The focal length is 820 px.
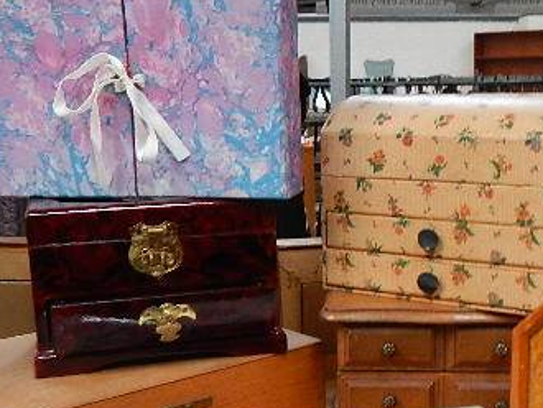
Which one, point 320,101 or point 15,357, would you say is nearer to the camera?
point 15,357

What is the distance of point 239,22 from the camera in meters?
1.03

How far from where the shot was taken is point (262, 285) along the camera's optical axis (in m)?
1.11

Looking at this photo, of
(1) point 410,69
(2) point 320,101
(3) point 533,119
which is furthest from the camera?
(1) point 410,69

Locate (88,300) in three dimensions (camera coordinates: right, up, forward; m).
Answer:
(-0.23, -0.12, 1.07)

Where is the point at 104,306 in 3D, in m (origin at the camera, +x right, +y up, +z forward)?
(-0.21, -0.13, 1.07)

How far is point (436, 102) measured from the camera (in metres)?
1.11

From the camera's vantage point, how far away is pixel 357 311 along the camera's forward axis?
105 centimetres

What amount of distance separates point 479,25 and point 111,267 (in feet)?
24.4

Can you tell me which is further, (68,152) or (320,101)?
(320,101)

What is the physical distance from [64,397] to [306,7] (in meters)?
3.11

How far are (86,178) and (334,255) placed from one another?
0.35 m

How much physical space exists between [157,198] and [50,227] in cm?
14

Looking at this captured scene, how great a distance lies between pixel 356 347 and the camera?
3.44 ft

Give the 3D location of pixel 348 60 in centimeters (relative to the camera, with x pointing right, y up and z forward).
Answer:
(12, 23, 131)

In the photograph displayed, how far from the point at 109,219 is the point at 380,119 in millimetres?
384

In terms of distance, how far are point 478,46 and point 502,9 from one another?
11.8ft

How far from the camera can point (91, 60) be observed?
1.07 meters

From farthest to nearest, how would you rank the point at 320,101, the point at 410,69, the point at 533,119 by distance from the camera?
the point at 410,69 > the point at 320,101 > the point at 533,119

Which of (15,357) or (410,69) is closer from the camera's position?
(15,357)

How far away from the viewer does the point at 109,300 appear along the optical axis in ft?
3.52

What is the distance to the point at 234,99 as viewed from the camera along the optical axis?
105cm

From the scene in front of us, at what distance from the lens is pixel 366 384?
1.05m
